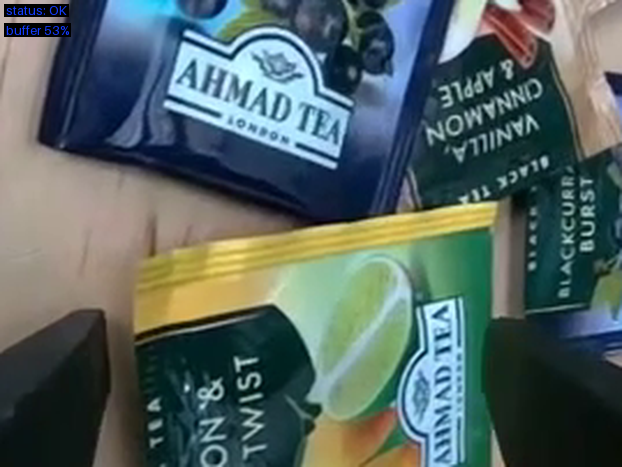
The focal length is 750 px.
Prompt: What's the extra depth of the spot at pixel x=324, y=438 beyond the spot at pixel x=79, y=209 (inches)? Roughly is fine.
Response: I'd say 1 in.

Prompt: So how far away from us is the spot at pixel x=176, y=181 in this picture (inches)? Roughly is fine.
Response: It's roughly 4 in from the lens.

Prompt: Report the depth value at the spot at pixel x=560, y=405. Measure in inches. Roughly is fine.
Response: The spot at pixel x=560, y=405 sits about 3 in away.

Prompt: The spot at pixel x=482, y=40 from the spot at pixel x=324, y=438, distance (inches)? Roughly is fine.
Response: 3 in or so.

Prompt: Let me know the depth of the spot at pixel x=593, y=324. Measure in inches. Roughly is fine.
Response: It's 7 in away.

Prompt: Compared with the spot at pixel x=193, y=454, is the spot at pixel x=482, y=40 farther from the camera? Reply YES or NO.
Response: YES

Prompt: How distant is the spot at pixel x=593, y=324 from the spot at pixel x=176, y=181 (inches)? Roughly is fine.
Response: roughly 4 in

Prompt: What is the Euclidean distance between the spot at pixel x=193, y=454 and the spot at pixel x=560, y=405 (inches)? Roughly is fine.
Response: I'd say 2 in.

